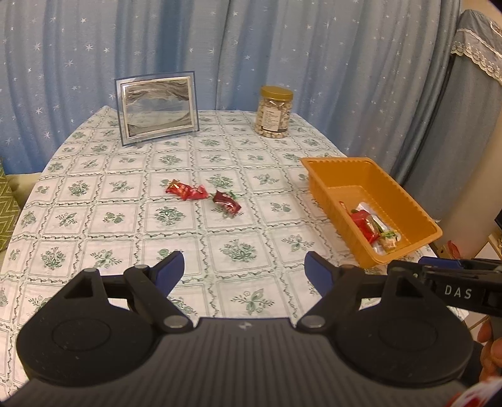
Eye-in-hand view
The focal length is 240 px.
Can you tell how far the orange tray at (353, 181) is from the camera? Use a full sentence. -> The depth of the orange tray at (353, 181) is 51.9 cm.
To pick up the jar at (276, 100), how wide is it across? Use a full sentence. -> A grasp on the jar at (276, 100) requires a jaw opening of about 9.3 cm.
